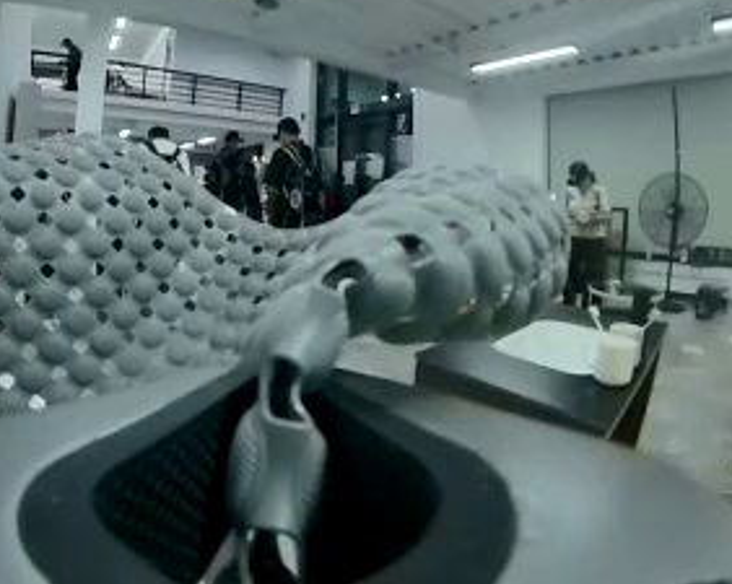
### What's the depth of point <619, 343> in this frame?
roughly 0.87 m

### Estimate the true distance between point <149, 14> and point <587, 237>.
roughly 4.39 m

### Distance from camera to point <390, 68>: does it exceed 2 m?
yes

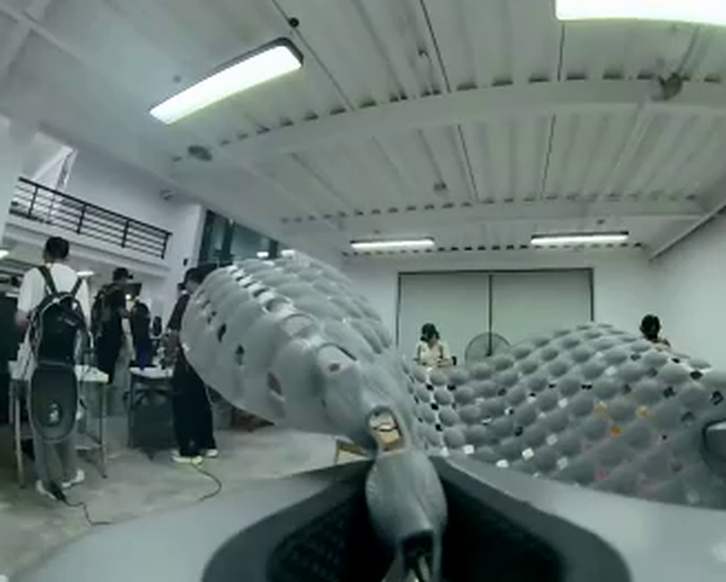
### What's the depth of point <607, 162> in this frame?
roughly 2.51 m

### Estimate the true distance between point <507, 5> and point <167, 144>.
roughly 3.04 m

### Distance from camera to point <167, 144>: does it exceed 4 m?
no

